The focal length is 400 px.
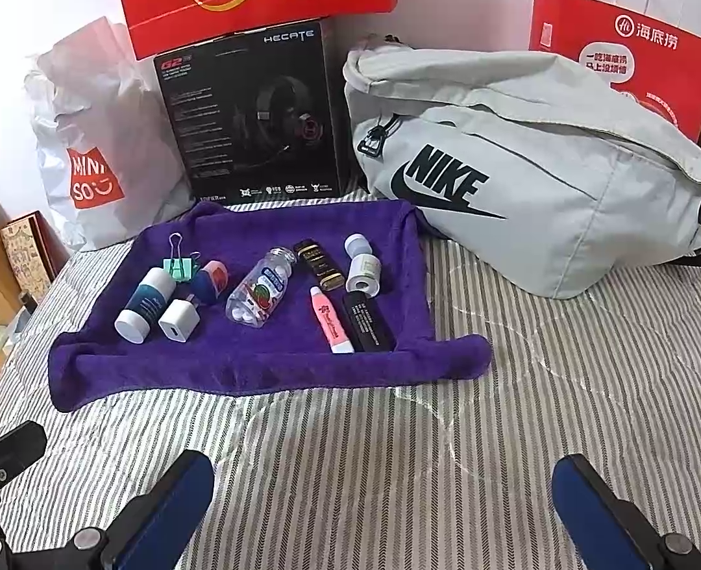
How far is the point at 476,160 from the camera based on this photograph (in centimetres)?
33.7

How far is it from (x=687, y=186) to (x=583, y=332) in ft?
0.54

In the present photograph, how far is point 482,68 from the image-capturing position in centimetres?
32.8

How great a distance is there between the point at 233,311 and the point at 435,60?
304 mm

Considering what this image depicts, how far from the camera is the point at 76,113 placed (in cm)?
35.2

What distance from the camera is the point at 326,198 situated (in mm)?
520

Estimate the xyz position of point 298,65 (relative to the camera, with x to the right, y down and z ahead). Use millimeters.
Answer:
(-61, -248, 398)

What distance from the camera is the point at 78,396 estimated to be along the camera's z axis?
0.32 metres

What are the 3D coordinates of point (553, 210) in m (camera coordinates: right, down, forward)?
(0.159, -0.064, 0.287)

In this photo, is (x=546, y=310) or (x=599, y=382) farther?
(x=546, y=310)

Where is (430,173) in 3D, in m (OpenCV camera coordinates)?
(0.076, -0.112, 0.380)

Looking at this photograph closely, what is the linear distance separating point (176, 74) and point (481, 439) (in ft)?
1.65

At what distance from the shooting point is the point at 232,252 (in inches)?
17.49

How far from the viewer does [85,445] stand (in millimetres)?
286

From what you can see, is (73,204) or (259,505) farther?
(73,204)

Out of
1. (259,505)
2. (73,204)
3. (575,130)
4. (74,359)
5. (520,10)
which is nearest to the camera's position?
(259,505)

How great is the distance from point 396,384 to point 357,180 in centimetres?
34.2

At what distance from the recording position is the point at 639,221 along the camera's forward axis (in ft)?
0.82

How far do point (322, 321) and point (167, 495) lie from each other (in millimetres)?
256

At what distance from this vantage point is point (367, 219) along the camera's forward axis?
0.42 meters

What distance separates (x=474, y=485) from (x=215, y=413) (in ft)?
0.67

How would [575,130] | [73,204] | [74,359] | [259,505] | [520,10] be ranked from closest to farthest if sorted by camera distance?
[259,505], [575,130], [74,359], [520,10], [73,204]

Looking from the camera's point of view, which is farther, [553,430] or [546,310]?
[546,310]
